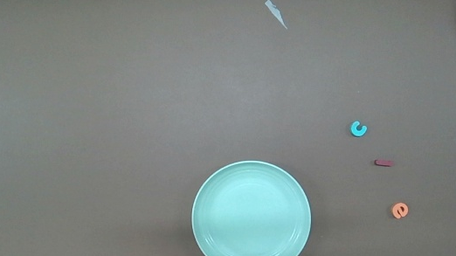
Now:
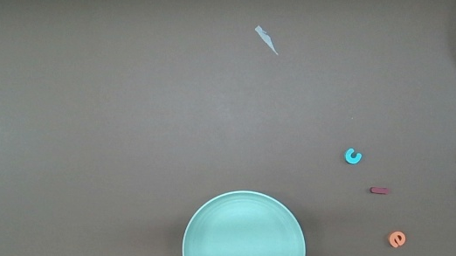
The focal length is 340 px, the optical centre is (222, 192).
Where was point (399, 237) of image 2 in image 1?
[402, 208]
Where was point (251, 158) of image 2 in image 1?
[259, 130]
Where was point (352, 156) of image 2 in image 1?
[357, 129]
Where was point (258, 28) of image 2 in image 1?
[268, 2]
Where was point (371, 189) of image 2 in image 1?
[376, 161]
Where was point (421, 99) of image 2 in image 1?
[426, 73]
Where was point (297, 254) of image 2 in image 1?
[303, 222]
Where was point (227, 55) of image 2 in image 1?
[238, 29]
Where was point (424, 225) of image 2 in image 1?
[426, 197]
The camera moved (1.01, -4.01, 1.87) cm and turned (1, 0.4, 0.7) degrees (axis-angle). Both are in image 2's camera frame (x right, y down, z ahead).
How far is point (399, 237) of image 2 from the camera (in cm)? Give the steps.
In image 1: (402, 208)
Lens distortion: small
Corrected for the turn = (402, 208) rotated by (-1, -0.4, -0.7) degrees = (399, 212)
Parallax in y = 212 - 237 = -25 px
Pixels from centre = 212 - 192 = 20 px
Depth = (focal length · move down - pixels from centre · move ahead) / parallax = (340 · (-4.01) - 20 · 1.87) / (-25) = (-1363.4 - 37.4) / (-25) = -1400.8 / (-25) = 56.0 cm
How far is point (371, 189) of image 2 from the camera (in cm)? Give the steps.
In image 1: (376, 161)
Lens distortion: small
Corrected for the turn = (376, 161) rotated by (-1, -0.4, -0.7) degrees = (373, 165)
Parallax in y = 165 - 189 = -24 px
Pixels from centre = 165 - 192 = -27 px
Depth = (focal length · move down - pixels from centre · move ahead) / parallax = (340 · (-4.01) - (-27) · 1.87) / (-24) = (-1363.4 - (-50.49)) / (-24) = -1312.91 / (-24) = 54.7 cm
